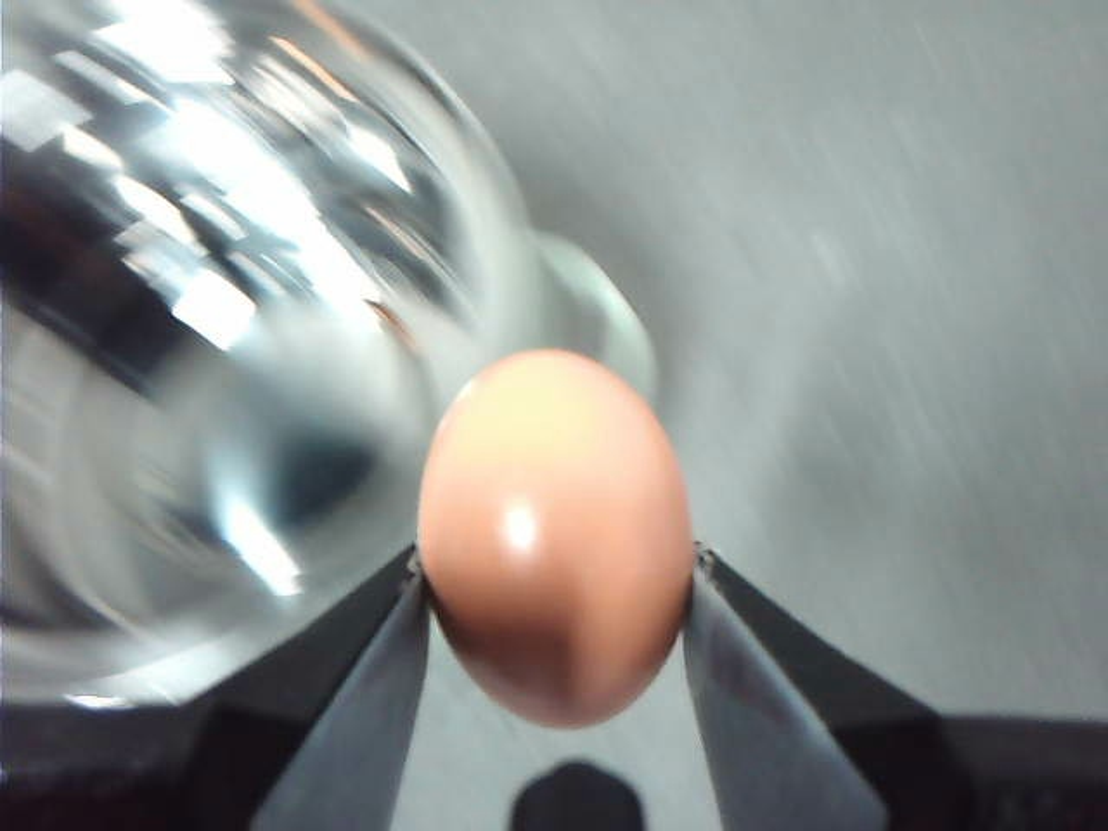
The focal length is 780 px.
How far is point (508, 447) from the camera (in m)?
0.109
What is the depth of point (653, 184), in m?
0.393
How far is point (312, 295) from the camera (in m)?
0.317
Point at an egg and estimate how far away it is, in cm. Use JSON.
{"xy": [556, 528], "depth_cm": 10.4}
